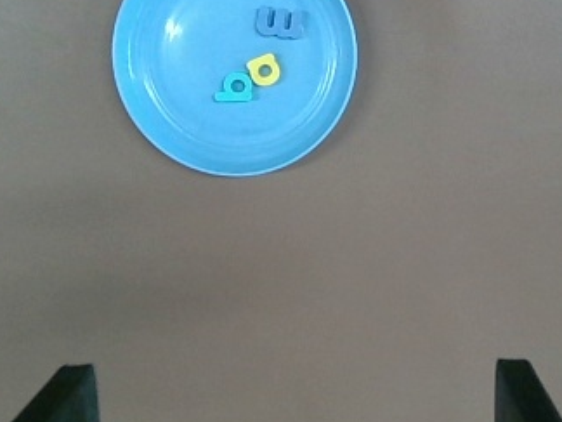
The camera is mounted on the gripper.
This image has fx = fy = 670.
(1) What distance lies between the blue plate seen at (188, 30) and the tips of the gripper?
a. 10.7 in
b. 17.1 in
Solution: b
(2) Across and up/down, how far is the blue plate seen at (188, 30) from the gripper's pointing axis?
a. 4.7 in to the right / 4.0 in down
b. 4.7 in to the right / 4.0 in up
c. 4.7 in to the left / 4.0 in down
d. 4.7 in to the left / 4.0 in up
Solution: d
